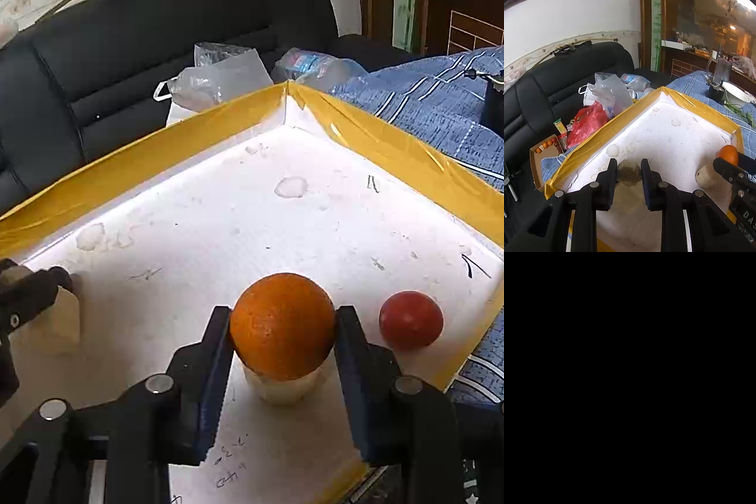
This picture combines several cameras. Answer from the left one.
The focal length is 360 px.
A grasp on the round orange fruit located at x=283, y=326 requires a jaw opening of about 3.1 cm.
Comparing how far the round orange fruit located at x=283, y=326 and the smaller red round fruit located at x=410, y=318 are from the camera, the nearer is the round orange fruit.
